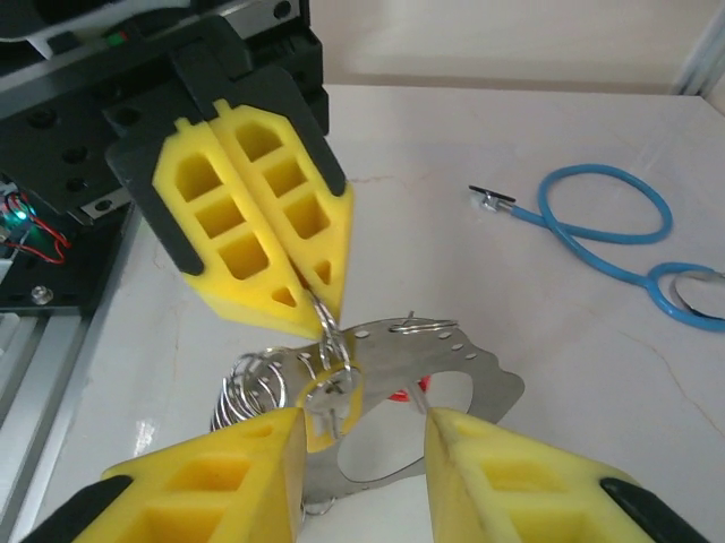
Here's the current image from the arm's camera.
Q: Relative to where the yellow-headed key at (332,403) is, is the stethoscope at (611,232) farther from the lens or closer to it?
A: Farther.
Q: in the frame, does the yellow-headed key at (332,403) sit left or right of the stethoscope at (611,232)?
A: Left.
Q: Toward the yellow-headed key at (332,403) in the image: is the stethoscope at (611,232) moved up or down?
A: Down.
